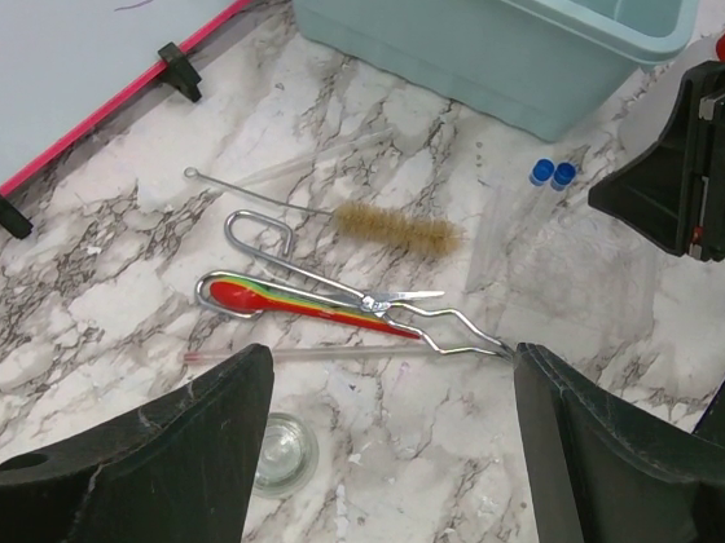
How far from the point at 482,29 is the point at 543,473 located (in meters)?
0.332

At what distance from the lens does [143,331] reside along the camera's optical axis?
1.243ft

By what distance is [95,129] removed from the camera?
424 millimetres

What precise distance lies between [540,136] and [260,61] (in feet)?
0.776

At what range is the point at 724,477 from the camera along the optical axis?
5.6cm

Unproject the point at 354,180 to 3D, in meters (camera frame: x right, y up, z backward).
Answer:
(-0.005, 0.070, -0.434)

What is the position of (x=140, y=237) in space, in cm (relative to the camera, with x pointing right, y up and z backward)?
(-15.0, 2.3, -40.0)

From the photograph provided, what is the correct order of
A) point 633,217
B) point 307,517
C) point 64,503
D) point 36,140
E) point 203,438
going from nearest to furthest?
point 64,503
point 203,438
point 633,217
point 307,517
point 36,140

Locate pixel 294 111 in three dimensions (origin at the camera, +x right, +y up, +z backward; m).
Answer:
(-0.052, 0.125, -0.449)

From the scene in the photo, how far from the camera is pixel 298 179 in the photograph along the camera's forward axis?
429 millimetres

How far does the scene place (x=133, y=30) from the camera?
0.399 metres

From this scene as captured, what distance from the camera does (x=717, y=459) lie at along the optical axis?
0.223 ft

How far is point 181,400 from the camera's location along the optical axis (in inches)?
4.13

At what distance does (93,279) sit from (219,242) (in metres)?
0.083

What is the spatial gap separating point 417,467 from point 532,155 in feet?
0.883

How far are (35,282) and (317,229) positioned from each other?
18.5 cm

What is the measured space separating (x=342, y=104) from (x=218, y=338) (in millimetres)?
209

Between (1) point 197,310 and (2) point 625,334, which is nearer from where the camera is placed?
(1) point 197,310

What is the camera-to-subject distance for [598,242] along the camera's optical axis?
0.440m

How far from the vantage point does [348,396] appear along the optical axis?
1.238 ft

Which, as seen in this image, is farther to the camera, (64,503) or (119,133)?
(119,133)

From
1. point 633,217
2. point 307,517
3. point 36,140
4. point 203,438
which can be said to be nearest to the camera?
point 203,438

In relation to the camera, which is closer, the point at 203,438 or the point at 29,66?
the point at 203,438
